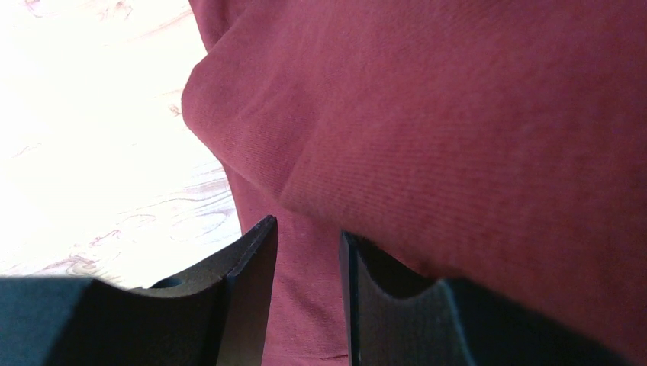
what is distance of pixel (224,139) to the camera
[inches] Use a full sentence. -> The distance between the lens and pixel (224,139) is 5.4 inches.
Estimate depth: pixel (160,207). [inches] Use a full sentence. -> The camera is separated from pixel (160,207) by 9.1 inches.
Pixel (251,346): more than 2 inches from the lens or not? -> yes
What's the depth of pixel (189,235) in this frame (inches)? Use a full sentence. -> By my estimate, pixel (189,235) is 9.1 inches from the camera.
